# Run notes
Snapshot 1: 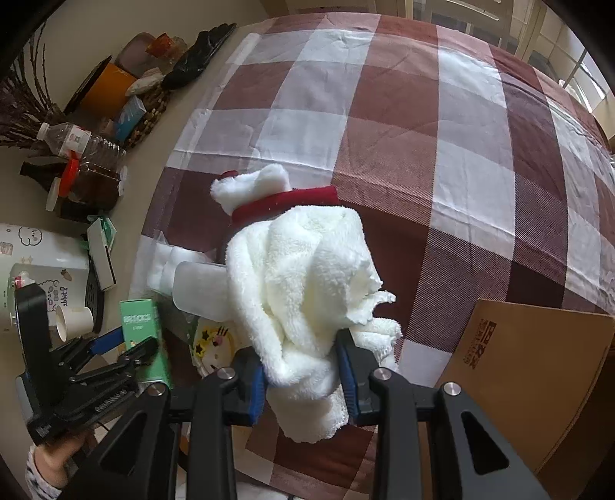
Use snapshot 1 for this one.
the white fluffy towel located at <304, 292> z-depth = 10.1cm
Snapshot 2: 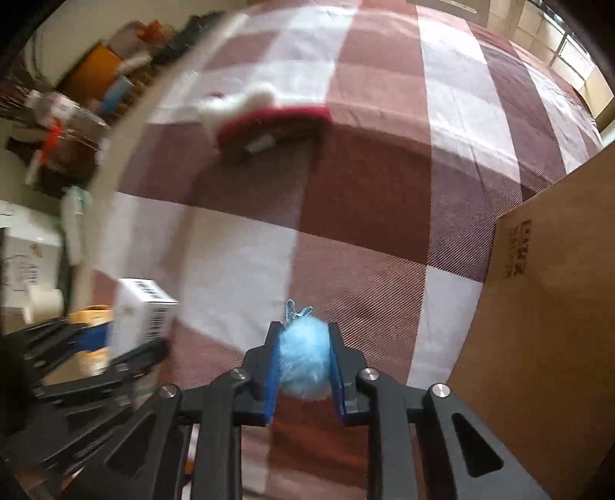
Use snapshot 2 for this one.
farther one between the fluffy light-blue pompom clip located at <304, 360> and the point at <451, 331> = The point at <451, 331>
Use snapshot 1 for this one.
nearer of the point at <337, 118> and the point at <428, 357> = The point at <428, 357>
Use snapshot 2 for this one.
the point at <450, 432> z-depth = 4.7cm
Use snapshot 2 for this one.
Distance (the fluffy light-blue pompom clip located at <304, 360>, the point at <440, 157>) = 19.6cm
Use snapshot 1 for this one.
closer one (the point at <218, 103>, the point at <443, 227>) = The point at <443, 227>
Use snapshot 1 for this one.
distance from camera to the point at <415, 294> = 20.9cm
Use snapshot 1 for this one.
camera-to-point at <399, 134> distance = 21.9cm
